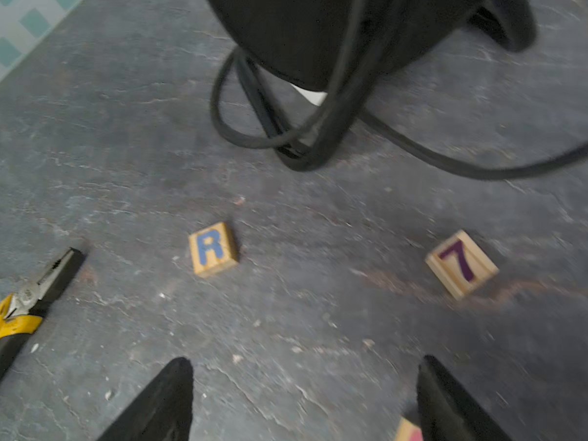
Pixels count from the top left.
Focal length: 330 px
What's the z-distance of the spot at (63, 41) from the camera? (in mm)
428
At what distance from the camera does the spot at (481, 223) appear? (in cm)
23.0
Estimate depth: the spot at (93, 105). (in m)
0.368
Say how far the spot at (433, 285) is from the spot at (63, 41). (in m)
0.519
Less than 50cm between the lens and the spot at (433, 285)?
Yes.
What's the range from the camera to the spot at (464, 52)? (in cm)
28.5
